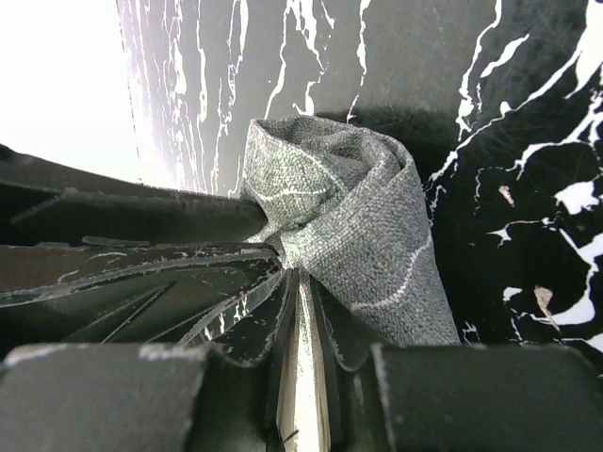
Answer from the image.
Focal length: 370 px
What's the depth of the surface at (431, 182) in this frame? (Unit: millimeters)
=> Around 111 millimeters.
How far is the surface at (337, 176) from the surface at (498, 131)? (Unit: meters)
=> Looks like 0.043 meters.
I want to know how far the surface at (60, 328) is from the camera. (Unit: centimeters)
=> Approximately 10.3 centimeters.
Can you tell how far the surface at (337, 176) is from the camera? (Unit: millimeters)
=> Its depth is about 109 millimeters.
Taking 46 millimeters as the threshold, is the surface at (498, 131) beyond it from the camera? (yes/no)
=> Yes.
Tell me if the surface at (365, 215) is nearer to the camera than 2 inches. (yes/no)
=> No.
